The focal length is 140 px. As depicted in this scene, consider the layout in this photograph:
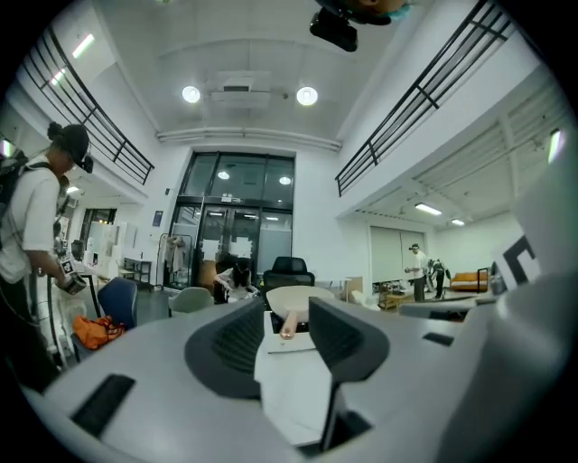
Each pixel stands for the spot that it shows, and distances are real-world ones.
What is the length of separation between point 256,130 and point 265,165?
3.546 feet

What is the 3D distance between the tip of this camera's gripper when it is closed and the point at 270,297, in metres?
0.521

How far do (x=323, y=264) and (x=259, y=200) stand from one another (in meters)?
2.359

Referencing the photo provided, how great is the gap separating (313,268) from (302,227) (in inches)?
40.78

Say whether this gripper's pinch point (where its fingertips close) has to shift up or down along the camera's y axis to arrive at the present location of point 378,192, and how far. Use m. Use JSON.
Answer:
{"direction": "up", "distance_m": 0.772}

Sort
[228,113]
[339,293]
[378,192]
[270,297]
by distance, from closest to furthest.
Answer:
1. [270,297]
2. [378,192]
3. [339,293]
4. [228,113]

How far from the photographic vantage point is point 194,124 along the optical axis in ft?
10.900

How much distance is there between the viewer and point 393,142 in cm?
175.0

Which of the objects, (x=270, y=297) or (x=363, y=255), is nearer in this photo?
(x=270, y=297)

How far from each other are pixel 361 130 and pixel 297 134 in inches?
69.28

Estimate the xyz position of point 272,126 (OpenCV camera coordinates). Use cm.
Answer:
(-48.5, -335.6, 369.7)

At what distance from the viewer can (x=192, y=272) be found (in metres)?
2.954

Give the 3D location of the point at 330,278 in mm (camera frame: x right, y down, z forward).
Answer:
(1002, 1119, 3045)

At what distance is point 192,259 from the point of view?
3006mm

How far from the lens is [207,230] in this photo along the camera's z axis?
3309 mm

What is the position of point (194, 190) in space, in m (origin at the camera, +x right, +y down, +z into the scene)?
(-2.760, -1.227, 3.514)

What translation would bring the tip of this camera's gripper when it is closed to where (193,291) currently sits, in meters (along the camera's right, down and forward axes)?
(-0.864, 0.496, 0.935)

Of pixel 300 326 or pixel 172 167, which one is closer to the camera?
pixel 300 326

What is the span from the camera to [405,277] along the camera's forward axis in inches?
140.71

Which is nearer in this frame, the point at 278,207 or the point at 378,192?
the point at 378,192

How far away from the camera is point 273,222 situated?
3593mm

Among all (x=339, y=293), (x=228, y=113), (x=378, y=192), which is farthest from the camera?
(x=228, y=113)

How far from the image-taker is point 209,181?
3.568 meters

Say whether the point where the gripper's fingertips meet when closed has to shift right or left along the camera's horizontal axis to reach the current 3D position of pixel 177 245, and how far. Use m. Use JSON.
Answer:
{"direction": "left", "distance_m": 2.563}

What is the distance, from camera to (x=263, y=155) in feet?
13.223

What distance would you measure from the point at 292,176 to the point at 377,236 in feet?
10.458

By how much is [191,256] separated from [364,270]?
4551 mm
